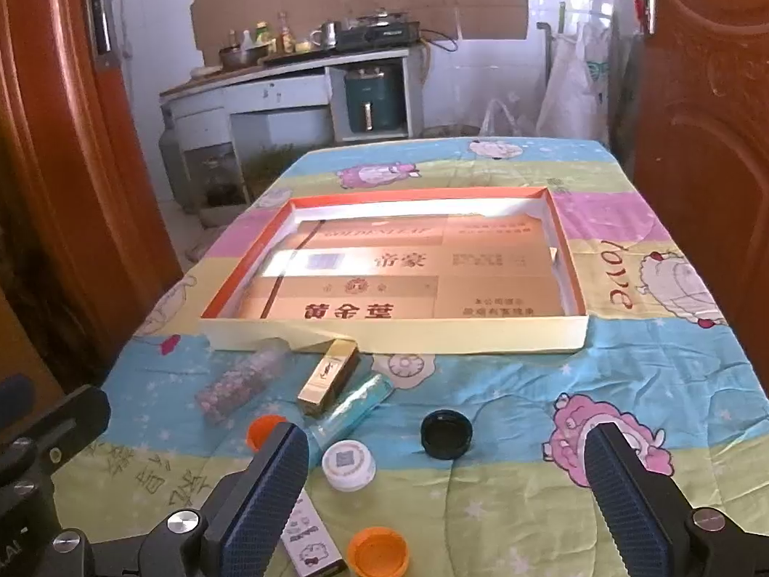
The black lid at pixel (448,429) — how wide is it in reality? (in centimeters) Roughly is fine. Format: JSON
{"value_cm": 3}

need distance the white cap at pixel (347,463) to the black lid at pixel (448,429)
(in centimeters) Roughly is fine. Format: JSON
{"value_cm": 6}

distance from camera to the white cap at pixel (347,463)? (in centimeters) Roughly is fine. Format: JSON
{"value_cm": 24}

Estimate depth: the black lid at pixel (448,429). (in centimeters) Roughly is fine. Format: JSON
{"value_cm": 26}

